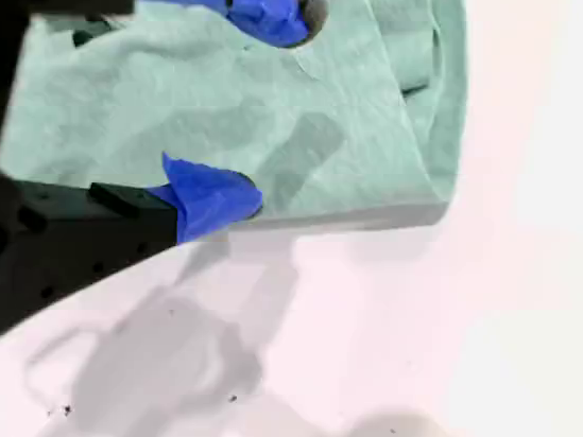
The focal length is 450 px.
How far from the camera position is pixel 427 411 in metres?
0.145

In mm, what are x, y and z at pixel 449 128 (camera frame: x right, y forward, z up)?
(54, 155, 34)

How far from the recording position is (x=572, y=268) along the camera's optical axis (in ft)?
0.458

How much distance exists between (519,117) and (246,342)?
0.130 m

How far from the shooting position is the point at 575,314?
0.137m

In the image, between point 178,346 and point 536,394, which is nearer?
point 536,394

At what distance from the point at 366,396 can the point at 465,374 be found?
3.2 cm

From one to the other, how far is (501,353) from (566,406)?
0.021 meters

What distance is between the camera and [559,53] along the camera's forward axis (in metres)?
0.154

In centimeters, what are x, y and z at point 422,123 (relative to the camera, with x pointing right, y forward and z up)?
(4.4, 15.3, 3.6)

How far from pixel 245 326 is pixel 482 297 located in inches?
3.29

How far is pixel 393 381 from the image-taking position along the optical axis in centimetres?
15.0

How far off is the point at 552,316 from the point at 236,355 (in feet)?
0.348

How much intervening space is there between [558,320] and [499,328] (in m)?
0.016

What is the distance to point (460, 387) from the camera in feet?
0.470

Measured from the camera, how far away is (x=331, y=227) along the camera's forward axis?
0.553 feet

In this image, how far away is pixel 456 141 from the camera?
0.153 m

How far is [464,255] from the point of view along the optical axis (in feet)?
0.495

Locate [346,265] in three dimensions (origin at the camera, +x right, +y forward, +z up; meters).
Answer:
(0.020, 0.164, -0.019)

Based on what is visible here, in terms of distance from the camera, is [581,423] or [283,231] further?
[283,231]
